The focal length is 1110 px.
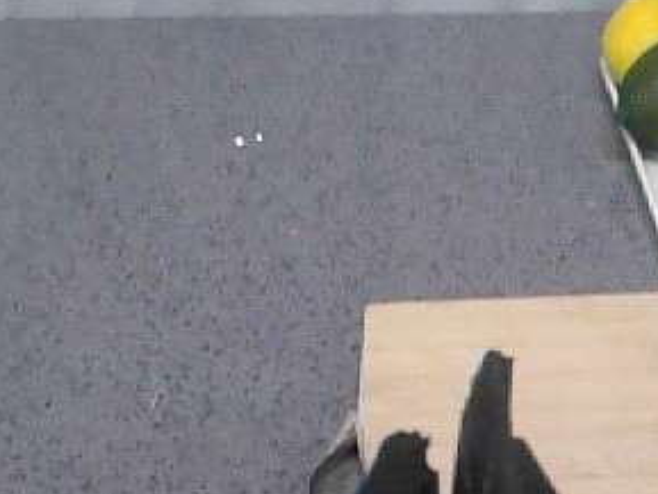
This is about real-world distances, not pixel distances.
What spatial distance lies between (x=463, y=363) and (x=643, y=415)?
0.249 feet

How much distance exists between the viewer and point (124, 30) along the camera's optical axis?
2.558 feet

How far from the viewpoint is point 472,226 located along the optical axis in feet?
1.834

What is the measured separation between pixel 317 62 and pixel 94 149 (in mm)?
158

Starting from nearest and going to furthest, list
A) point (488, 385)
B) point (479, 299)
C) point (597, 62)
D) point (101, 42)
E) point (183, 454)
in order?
point (488, 385)
point (183, 454)
point (479, 299)
point (597, 62)
point (101, 42)

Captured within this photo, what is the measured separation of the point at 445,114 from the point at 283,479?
0.293 m

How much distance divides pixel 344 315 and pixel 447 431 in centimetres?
10.3

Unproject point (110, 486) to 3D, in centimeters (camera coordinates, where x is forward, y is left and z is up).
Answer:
(43.7, 8.2, -9.1)

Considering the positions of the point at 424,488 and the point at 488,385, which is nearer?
the point at 424,488

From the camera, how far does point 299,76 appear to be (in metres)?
0.708

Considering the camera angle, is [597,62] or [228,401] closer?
[228,401]

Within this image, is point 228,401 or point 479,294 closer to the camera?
point 228,401

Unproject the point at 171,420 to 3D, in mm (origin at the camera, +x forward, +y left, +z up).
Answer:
(463, 63, -70)

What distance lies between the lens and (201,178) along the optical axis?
61.6 centimetres

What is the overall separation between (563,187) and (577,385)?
172 mm

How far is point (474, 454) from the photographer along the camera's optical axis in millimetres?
117

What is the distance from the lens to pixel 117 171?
62.6cm

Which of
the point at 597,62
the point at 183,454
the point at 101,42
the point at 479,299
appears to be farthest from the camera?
the point at 101,42

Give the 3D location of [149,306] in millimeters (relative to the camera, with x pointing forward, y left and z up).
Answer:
(526, 81, -27)

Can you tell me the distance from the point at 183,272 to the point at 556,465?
21.9 cm

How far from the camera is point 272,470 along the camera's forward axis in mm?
436

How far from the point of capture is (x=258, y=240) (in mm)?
564

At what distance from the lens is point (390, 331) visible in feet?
1.553
